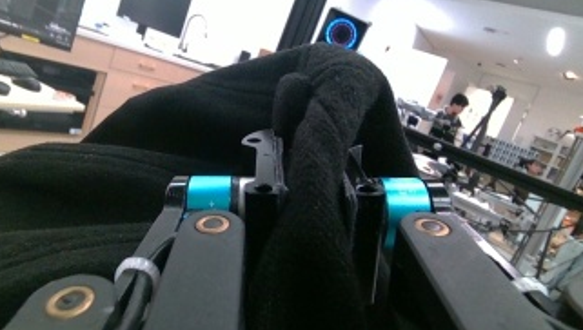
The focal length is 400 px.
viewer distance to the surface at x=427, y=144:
113cm.
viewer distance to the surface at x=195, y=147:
17cm.
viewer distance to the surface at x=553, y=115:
498cm.
